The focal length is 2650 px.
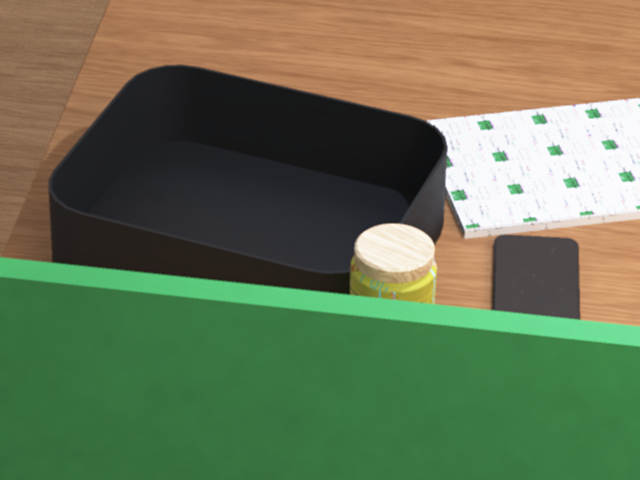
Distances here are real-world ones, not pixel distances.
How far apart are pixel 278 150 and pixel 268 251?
0.135m

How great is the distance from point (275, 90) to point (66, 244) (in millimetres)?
256

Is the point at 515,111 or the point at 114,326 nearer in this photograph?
the point at 114,326

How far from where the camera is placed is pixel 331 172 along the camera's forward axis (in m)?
2.364

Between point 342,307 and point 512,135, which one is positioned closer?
point 342,307

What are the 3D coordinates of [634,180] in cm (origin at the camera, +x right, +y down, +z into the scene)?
(27.9, -5.3, 235.5)

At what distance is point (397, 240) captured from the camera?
6.763ft

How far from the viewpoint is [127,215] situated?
2.310m

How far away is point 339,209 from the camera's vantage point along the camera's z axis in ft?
7.621

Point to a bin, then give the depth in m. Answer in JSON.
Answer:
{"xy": [241, 181], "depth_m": 2.355}

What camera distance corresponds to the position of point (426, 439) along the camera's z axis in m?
1.702

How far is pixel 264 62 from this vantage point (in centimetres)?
251.9

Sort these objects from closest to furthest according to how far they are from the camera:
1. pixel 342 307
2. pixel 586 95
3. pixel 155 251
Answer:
pixel 342 307
pixel 155 251
pixel 586 95

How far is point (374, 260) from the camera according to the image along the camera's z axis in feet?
6.693

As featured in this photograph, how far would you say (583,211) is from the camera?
2316mm

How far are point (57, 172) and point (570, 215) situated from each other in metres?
0.448

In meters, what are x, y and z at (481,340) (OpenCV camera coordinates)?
(0.100, 0.062, 1.648)

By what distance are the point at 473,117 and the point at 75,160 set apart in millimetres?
393
